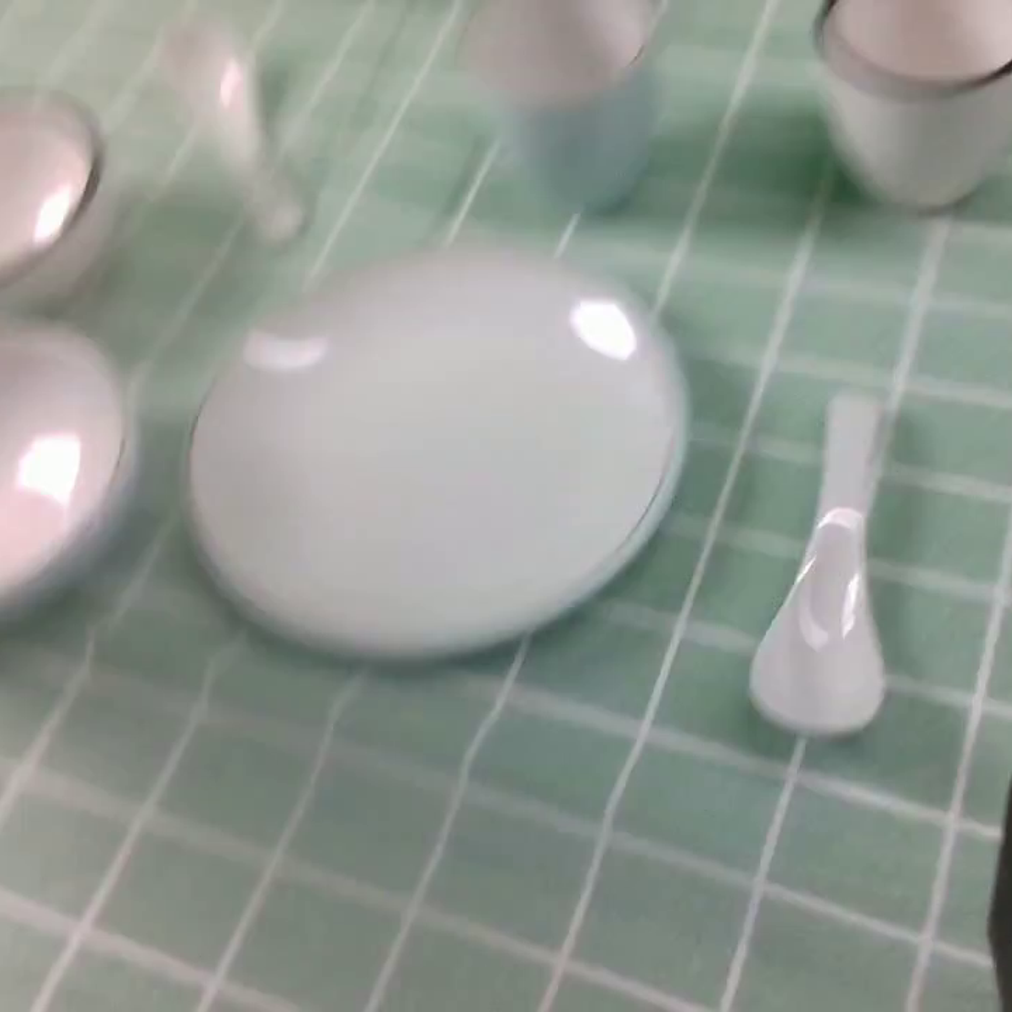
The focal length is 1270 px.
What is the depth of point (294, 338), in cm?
48.8
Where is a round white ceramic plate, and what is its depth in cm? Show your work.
Pixel: (443, 419)
Edges: (192, 520), (683, 385)
Apparent span = √((683 - 192)² + (520 - 385)²) = 509 px
Physical span ≈ 17.9 cm
Distance = focal length · physical span / apparent span = 1270 · 17.9 / 509 = 44.7 cm
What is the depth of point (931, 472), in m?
0.44
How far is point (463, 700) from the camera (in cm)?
41.6
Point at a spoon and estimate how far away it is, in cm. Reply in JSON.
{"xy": [818, 662], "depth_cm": 39.2}
